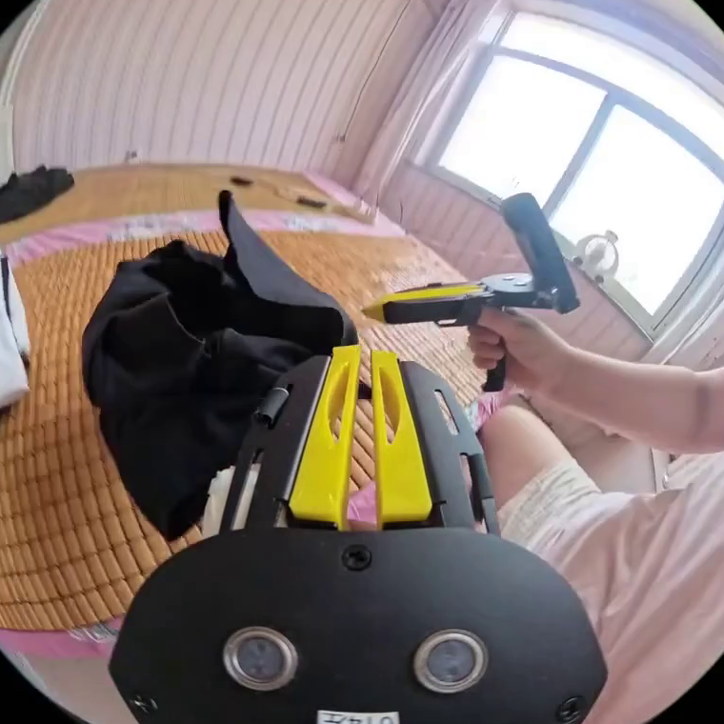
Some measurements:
Query: Find the distance between the spot at [353, 186] and the camera. Give it in m.
Result: Estimated at 1.81m.
Query: Let me check the distance from the spot at [297, 140] to the spot at [431, 198]. Give it in m.
Result: Around 0.99m, point to point.
Query: Looking at this photo, what's the depth of the spot at [431, 198]? Give it in m.
Result: The camera is 1.59m from the spot at [431, 198].
Query: Could you check which is nearer to the camera, the spot at [482, 231] or the spot at [476, 400]?
Result: The spot at [476, 400] is closer to the camera.
Query: How far does the camera sit from the spot at [297, 140]? Give it in m.
Result: 1.37m.
Query: How far from the camera would you say the spot at [405, 181] is? Give it in m.
Result: The spot at [405, 181] sits about 1.67m away.
Query: the depth at the spot at [513, 148]? Give it in m.
Result: About 1.21m.
